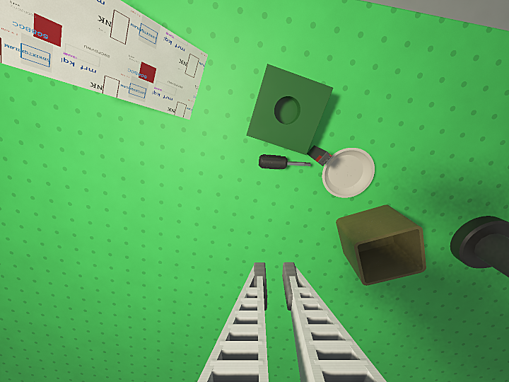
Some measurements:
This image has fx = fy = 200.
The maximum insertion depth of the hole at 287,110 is 0.021 meters.
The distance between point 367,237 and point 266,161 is 0.171 meters.
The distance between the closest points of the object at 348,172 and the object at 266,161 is 0.019 meters.
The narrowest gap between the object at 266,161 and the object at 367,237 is 0.105 meters.
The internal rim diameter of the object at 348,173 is 0.068 meters.
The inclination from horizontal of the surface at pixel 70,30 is 47 degrees.
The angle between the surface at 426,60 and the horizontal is 0 degrees.
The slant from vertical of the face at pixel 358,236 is 0 degrees.
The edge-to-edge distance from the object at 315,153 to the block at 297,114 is 0.010 meters.
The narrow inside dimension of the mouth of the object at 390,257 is 0.069 meters.
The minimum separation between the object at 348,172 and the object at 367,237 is 0.037 meters.
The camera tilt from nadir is 20 degrees.
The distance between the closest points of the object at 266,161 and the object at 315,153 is 0.006 meters.
